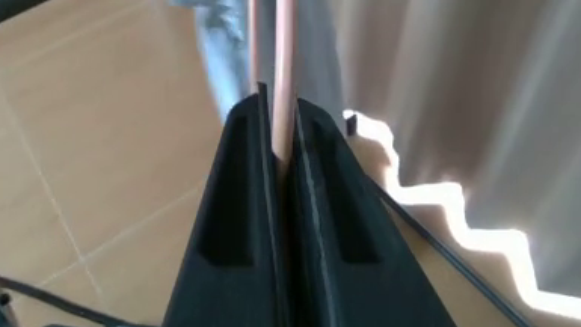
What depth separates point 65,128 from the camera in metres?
1.398

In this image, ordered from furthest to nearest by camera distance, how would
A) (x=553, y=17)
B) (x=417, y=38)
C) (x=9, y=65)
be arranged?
(x=9, y=65)
(x=417, y=38)
(x=553, y=17)

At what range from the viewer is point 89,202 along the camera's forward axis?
4.117 ft

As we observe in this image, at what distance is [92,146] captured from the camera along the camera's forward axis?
53.35 inches

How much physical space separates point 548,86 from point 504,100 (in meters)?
0.086

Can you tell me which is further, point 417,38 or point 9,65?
point 9,65

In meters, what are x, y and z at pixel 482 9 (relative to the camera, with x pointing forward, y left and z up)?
(0.787, -0.301, 0.243)

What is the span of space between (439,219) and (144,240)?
2.276ft

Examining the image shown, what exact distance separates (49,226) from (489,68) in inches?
42.37

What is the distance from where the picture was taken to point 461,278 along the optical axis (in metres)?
1.065

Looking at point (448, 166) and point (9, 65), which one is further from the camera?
point (9, 65)

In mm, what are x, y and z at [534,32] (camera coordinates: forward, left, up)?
(741, -357, 194)

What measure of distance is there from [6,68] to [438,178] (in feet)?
4.593

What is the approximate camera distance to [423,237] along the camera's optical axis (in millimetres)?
1121

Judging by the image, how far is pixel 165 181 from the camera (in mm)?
1272

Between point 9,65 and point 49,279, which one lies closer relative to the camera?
point 49,279

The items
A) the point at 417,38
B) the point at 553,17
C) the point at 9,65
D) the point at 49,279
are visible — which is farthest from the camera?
the point at 9,65

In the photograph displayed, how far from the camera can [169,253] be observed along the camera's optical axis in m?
1.160

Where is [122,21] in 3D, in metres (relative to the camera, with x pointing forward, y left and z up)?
(1.638, 0.583, 0.495)

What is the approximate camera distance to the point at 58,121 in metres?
1.414

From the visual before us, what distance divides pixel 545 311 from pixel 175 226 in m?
0.807

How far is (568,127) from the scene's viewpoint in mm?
792

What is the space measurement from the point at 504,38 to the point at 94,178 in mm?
1035
